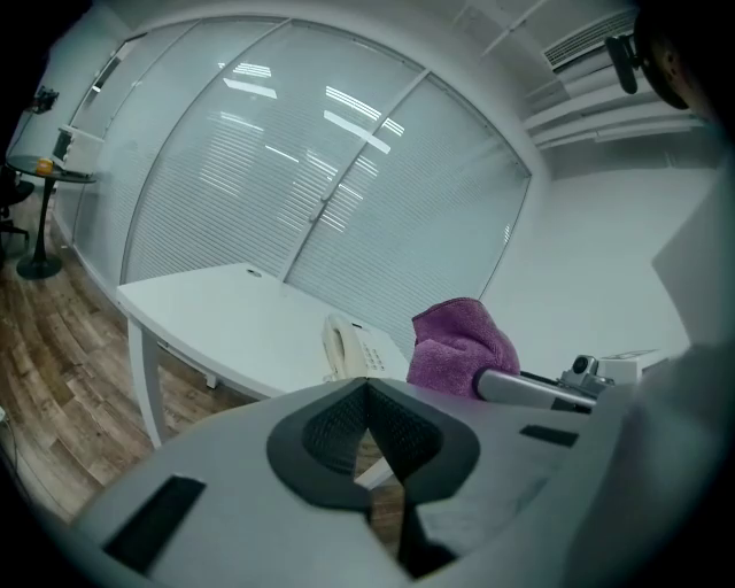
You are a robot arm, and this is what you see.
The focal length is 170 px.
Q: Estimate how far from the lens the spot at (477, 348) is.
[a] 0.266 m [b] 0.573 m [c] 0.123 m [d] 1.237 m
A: c
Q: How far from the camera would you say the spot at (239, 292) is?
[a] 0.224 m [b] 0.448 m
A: b
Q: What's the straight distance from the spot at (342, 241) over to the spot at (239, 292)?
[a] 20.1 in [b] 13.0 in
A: a
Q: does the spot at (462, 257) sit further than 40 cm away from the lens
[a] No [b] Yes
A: b
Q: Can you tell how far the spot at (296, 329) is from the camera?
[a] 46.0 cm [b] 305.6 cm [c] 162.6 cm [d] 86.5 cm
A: a
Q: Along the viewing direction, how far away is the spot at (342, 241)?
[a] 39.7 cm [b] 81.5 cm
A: b
